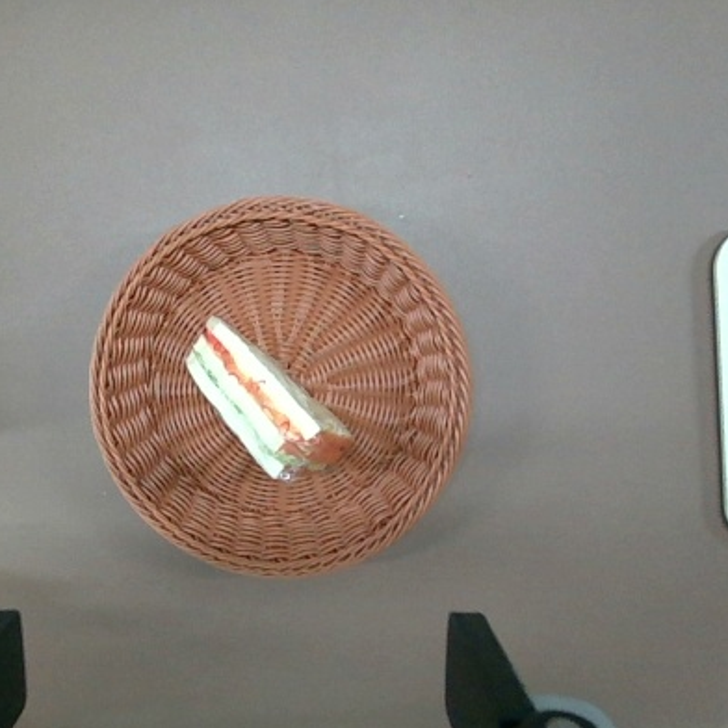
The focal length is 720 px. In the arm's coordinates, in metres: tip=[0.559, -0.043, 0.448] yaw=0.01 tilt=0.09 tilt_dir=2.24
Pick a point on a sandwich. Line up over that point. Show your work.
Sandwich: pixel (262, 403)
Spot straight below the gripper: (300, 423)
Offset right in the image ≈ -0.027 m
Offset up in the image ≈ 0.011 m
Image right, in the arm's axes = (cos(yaw), sin(yaw)) = (cos(0.01), sin(0.01)) = (1.000, 0.010)
Image up, in the arm's axes = (-sin(yaw), cos(yaw)) = (-0.010, 1.000)
Move = offset right · image right + offset up · image up = -0.027 · (1.000, 0.010) + 0.011 · (-0.010, 1.000) = (-0.027, 0.011) m
New position = tip + move = (0.559, -0.043) + (-0.027, 0.011) = (0.532, -0.032) m
Length of the move = √((-0.027)² + 0.011²) = 0.029 m
Lined up before moving (within 0.02 m)? 0.029 ≥ 0.02, so no
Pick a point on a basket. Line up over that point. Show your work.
Basket: pixel (142, 439)
Spot straight below the gripper: (300, 423)
Offset right in the image ≈ -0.134 m
Offset up in the image ≈ -0.027 m
Image right, in the arm's axes = (cos(yaw), sin(yaw)) = (cos(0.01), sin(0.01)) = (1.000, 0.010)
Image up, in the arm's axes = (-sin(yaw), cos(yaw)) = (-0.010, 1.000)
Move = offset right · image right + offset up · image up = -0.134 · (1.000, 0.010) + (-0.027) · (-0.010, 1.000) = (-0.134, -0.028) m
New position = tip + move = (0.559, -0.043) + (-0.134, -0.028) = (0.425, -0.071) m
Length of the move = √((-0.134)² + (-0.028)²) = 0.137 m
Lined up before moving (within 0.02 m)? 0.137 ≥ 0.02, so no
